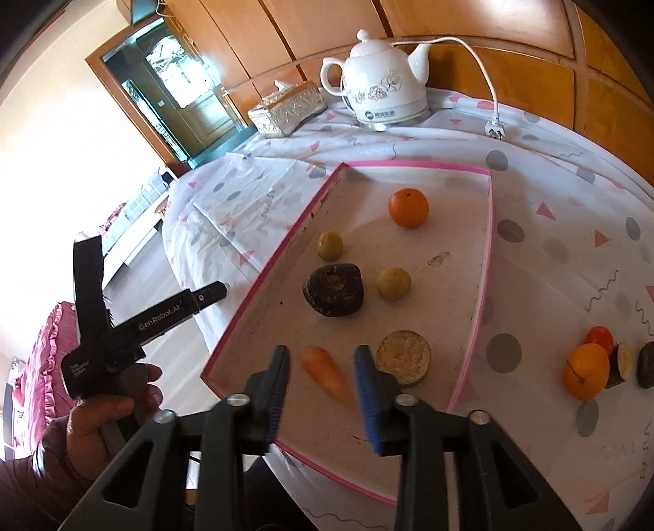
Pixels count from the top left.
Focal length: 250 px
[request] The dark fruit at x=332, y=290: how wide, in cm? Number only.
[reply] 4.9
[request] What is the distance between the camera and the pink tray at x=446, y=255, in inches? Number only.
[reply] 8.1
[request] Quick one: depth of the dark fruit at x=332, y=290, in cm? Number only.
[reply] 19.9
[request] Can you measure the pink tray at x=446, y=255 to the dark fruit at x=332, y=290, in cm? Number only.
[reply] 10.7
